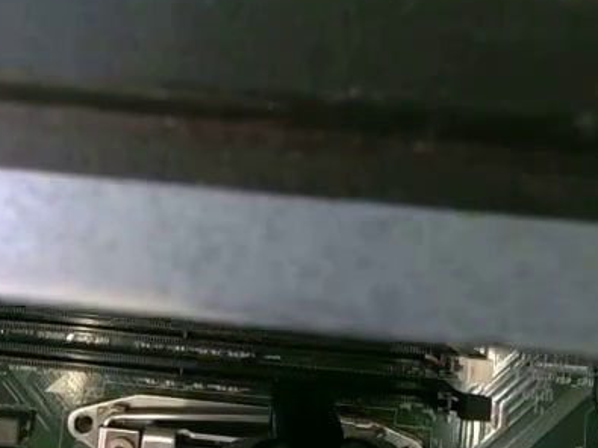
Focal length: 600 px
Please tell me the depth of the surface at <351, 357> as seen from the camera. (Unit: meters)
0.173 meters from the camera.
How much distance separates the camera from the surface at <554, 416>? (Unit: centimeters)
The surface at <554, 416> sits about 18.3 centimeters away.
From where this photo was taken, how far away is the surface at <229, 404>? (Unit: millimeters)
I'd say 175 millimeters.
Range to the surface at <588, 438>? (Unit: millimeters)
I'd say 183 millimeters.
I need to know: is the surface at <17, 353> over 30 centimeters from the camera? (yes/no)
No.
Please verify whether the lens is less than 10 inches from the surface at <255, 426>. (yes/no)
Yes.
